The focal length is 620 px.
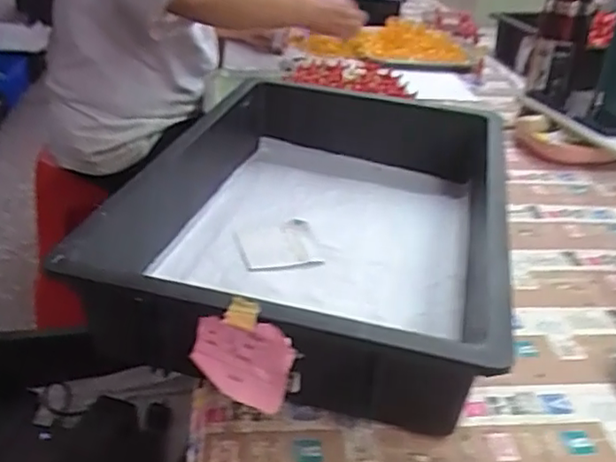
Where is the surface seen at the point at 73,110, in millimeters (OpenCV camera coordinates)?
(-468, -241, 1244)

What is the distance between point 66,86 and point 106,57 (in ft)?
0.324

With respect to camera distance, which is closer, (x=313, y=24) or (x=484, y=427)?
(x=484, y=427)

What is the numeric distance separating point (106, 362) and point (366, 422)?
1.478 feet

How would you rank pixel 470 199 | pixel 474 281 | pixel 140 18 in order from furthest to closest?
pixel 140 18
pixel 470 199
pixel 474 281

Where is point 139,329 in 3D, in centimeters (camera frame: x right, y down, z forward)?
(-11.7, 6.8, 43.1)

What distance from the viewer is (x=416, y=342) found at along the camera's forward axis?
372 millimetres

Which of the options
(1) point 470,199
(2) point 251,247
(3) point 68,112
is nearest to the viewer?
(2) point 251,247

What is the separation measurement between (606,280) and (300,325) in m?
0.377

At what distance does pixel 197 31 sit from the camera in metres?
1.291

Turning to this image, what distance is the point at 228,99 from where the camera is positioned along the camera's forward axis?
753 mm

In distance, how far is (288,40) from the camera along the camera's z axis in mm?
1455

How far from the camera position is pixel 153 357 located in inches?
17.74

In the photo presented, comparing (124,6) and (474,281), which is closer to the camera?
(474,281)

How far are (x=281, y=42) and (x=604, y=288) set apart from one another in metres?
1.044

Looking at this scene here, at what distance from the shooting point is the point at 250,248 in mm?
607

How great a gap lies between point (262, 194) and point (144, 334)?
28.9cm

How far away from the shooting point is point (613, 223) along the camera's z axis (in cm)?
70.9

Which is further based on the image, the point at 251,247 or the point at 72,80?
the point at 72,80

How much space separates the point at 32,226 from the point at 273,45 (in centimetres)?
106.3

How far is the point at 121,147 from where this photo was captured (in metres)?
1.234

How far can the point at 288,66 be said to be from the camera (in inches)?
50.09

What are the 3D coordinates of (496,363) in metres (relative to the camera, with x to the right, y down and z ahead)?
(0.111, 0.077, 0.365)
